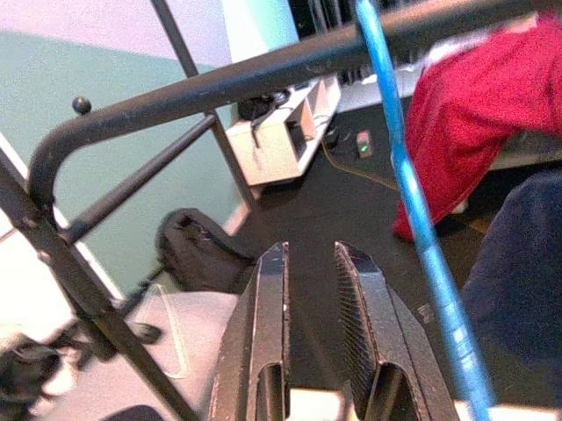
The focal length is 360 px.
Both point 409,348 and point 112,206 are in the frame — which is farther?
point 112,206

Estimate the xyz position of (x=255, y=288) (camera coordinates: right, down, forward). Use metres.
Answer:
(-0.006, 0.019, 0.081)

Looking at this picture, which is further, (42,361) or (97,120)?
(42,361)

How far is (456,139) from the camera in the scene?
1.180 meters

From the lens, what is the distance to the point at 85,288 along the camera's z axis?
27.3 centimetres

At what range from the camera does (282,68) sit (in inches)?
6.06

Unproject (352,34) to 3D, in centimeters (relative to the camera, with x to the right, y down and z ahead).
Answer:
(2.8, -6.8, 13.9)

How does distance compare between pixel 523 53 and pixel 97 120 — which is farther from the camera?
pixel 523 53

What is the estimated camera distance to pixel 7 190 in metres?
0.225

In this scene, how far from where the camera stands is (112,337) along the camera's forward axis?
11.69 inches

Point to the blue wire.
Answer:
(420, 202)

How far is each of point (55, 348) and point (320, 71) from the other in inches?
42.57

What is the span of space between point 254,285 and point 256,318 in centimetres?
1.0

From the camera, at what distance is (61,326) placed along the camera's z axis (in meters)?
1.045

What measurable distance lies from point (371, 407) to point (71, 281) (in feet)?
0.852

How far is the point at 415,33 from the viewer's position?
0.441 ft

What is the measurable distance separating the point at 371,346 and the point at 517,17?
0.428 ft

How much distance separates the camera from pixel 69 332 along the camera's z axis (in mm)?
1019
